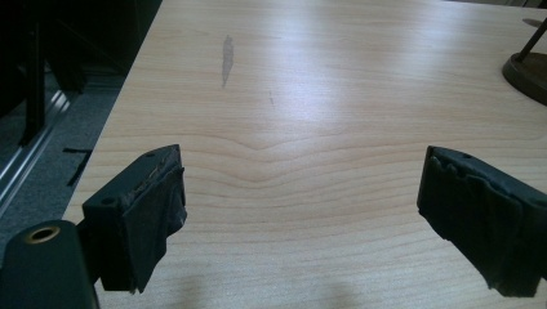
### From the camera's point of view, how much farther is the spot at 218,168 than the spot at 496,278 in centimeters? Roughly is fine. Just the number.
9

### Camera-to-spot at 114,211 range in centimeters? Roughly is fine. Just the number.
6

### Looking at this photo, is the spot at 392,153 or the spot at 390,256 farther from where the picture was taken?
spot at 392,153

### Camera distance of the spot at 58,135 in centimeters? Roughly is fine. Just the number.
109

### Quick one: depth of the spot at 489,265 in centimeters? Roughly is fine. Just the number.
7

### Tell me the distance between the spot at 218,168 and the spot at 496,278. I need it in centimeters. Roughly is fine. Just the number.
12

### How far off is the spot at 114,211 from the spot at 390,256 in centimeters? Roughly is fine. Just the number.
12

